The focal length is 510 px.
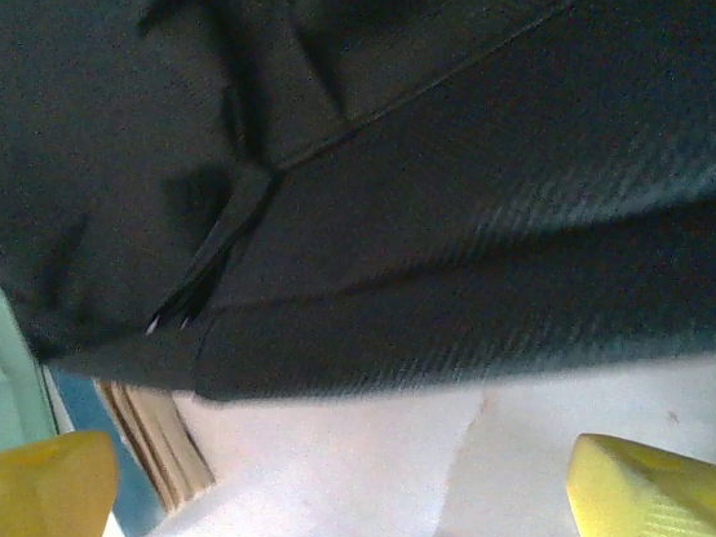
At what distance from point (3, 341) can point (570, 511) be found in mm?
392

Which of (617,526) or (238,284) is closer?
(617,526)

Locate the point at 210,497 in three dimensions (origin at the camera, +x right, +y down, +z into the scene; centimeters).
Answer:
(-7.4, 11.4, 24.7)

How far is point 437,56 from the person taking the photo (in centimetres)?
8.6

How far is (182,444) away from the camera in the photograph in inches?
9.61

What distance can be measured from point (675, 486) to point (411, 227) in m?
0.052

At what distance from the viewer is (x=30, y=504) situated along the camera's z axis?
68mm

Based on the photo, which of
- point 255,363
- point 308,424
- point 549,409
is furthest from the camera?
point 308,424

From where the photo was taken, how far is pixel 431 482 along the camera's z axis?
0.155 m

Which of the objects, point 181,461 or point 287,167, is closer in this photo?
point 287,167

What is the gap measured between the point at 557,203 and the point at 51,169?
18.5 cm

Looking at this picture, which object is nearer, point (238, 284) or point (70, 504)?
point (70, 504)

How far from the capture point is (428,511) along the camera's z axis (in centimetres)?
15.8

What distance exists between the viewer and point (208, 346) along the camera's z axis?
0.342 ft

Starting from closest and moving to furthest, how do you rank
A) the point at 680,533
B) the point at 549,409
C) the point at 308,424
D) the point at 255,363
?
the point at 680,533, the point at 255,363, the point at 549,409, the point at 308,424

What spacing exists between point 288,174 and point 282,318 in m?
0.043

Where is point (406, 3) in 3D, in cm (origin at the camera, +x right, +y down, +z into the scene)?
(0.8, -4.4, 8.5)

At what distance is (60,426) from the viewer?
1.233 ft

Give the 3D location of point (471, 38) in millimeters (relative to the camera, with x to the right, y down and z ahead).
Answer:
(18, -36, 81)

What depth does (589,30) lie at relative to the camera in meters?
0.065

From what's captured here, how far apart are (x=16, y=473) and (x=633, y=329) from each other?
8.3cm

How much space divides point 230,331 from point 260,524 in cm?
15.8

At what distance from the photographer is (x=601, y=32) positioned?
0.064 meters
